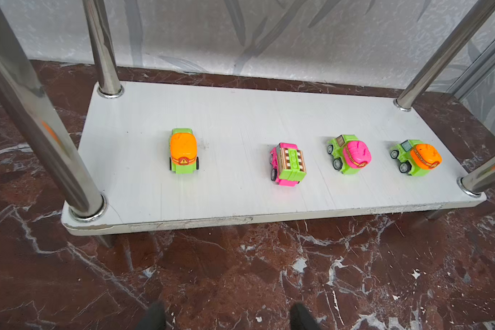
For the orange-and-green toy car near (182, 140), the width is 25mm.
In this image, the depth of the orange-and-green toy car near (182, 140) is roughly 234mm.
